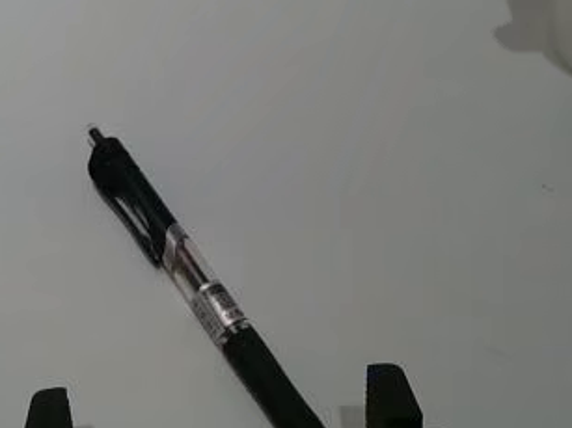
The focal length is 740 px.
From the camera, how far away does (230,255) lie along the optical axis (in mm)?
238

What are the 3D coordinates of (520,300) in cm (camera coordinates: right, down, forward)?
(7.2, 2.7, 24.3)

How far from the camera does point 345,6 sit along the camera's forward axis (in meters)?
0.30

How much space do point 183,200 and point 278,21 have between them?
90mm

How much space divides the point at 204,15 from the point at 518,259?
14.8 cm

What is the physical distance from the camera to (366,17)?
294 millimetres

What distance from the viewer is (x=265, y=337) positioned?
0.23 meters

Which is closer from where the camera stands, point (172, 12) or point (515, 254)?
point (515, 254)

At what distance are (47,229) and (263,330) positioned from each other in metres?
0.08

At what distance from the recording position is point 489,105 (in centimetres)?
27.8

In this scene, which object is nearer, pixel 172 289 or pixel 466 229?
pixel 172 289

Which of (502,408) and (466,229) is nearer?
(502,408)

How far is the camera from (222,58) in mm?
278

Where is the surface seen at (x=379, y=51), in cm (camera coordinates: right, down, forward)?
(3.5, -6.3, 28.6)

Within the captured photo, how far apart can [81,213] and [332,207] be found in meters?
0.08

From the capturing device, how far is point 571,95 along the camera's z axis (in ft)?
0.93

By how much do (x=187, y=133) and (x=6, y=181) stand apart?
0.214ft

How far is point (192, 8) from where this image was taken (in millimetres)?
290

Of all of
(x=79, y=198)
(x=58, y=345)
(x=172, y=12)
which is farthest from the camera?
(x=172, y=12)

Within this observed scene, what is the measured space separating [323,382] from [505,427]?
0.174 feet

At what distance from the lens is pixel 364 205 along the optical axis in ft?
0.83

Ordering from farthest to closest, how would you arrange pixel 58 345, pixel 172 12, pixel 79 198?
pixel 172 12 > pixel 79 198 > pixel 58 345

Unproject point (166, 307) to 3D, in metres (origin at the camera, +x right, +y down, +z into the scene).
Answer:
(-0.037, 0.029, 0.229)
